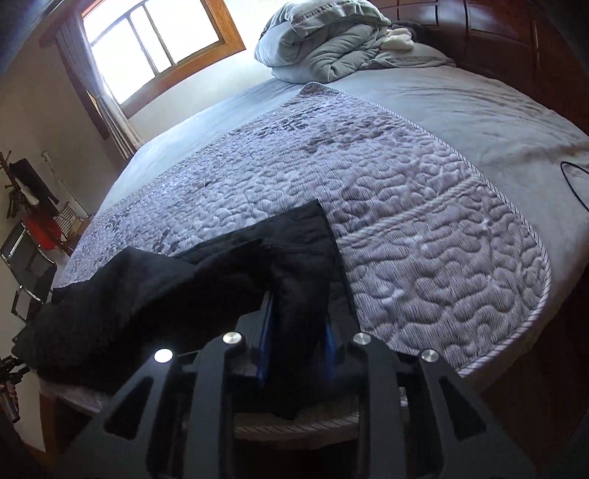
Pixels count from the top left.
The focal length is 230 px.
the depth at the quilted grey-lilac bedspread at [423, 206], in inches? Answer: 9 in
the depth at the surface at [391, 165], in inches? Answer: 11 in
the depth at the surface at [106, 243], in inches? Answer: 19 in
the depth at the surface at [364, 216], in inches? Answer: 9 in
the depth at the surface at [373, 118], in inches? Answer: 15 in
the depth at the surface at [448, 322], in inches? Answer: 6 in
